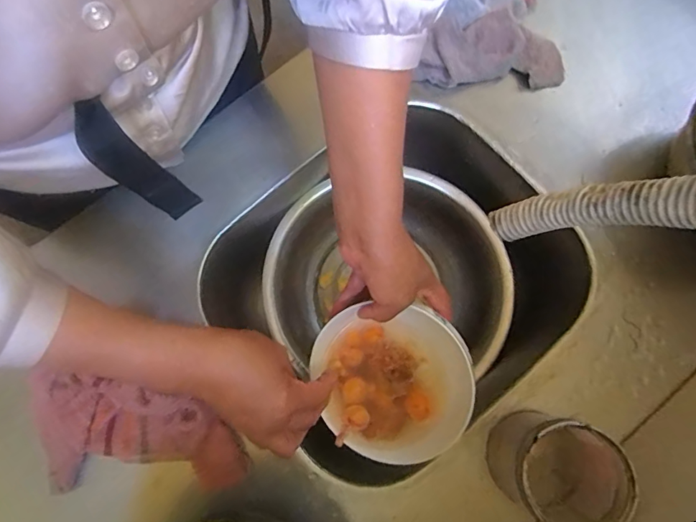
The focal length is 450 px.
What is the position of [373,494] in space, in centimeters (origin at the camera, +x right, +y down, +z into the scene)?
(2.2, 21.6, 42.7)

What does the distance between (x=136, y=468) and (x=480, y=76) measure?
1.787 ft

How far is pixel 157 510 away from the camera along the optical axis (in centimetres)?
41.2

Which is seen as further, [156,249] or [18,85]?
[156,249]

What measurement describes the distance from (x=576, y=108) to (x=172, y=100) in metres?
0.437

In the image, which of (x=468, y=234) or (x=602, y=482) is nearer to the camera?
(x=602, y=482)

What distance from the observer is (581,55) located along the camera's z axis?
53.8cm

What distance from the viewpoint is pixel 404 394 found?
459 millimetres

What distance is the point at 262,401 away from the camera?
0.345m

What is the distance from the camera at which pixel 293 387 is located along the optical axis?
366 millimetres

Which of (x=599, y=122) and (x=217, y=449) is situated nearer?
(x=217, y=449)

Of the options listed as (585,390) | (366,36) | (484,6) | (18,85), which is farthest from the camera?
(484,6)

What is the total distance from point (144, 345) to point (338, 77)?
238mm

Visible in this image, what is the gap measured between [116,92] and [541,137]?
439mm

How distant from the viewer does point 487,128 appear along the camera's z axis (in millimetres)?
503

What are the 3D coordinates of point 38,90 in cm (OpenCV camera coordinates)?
(-14.1, -7.8, 19.4)

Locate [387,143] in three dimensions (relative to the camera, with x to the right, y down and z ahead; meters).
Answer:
(0.029, -0.087, 0.336)

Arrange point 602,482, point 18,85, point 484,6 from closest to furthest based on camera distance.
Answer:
point 18,85, point 602,482, point 484,6

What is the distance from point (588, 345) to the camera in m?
0.460

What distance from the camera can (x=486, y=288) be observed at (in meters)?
0.561

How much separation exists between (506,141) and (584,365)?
244 millimetres

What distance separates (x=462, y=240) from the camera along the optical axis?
22.68 inches

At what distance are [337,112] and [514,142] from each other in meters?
0.256
